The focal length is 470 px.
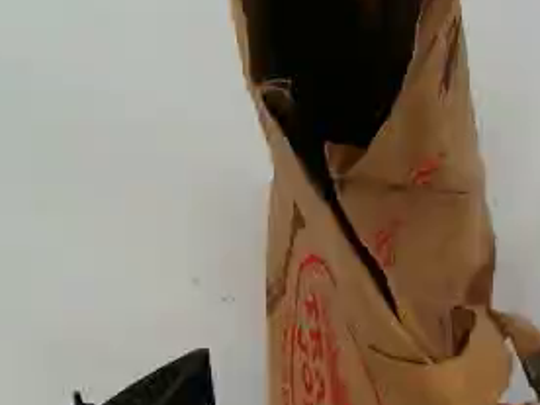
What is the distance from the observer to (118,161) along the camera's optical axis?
1.639 ft

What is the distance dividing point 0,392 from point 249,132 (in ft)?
1.176

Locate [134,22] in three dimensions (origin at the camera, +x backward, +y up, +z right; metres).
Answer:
(-0.498, 0.160, -0.117)

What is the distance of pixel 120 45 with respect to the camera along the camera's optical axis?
0.500 meters

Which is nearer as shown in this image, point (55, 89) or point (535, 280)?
point (535, 280)

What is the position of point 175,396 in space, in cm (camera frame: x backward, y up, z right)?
(-15.8, -6.4, -3.1)

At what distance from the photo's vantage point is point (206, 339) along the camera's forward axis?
47.8cm

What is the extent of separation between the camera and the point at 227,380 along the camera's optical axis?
1.548 ft

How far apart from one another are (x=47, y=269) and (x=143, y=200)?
11.6 cm

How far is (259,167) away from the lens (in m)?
0.470

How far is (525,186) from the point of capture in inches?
16.16

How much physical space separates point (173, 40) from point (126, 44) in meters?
0.043

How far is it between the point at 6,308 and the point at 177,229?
0.184 metres

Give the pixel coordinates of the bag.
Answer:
(372, 306)

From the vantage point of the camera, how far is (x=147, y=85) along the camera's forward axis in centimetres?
49.4

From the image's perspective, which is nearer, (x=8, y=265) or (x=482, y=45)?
(x=482, y=45)

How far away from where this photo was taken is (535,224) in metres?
0.407
